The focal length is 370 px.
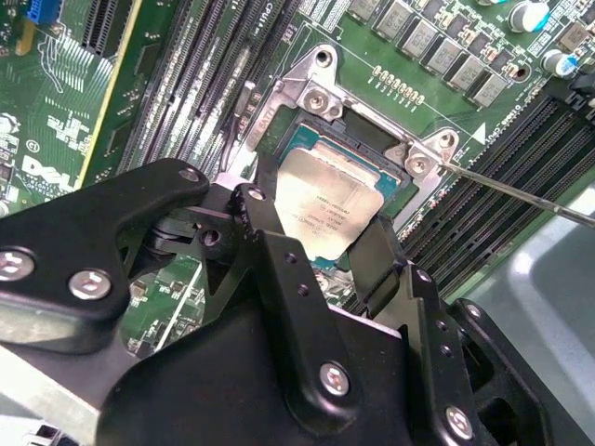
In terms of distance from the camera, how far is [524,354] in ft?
0.470

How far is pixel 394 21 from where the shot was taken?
4.54 inches

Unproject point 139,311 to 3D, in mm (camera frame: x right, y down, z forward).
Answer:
(-83, 49, 195)

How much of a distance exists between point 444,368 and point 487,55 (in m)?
0.105

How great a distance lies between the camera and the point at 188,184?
0.340 ft

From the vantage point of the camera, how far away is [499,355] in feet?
0.334

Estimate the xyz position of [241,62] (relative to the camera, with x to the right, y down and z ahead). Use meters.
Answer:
(-0.019, -0.055, 0.128)

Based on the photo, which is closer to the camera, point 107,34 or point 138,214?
point 138,214

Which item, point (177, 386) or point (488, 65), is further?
point (488, 65)

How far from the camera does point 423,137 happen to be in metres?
0.141

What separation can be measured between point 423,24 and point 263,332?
0.105 metres

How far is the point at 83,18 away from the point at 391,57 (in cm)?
10.6

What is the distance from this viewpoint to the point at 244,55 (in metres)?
0.127

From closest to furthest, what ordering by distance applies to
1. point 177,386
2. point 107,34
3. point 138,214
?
point 177,386 → point 138,214 → point 107,34

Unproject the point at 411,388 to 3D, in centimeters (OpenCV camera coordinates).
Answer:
(2.5, 3.6, 7.8)

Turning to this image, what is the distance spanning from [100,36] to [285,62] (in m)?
0.060

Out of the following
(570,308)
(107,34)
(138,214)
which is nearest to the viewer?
(138,214)

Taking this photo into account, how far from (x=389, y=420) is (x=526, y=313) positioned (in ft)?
0.370

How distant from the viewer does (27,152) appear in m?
0.149

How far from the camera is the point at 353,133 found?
0.462 ft

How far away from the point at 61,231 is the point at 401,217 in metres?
0.126

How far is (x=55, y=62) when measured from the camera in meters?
0.131

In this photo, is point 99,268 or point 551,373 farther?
point 551,373
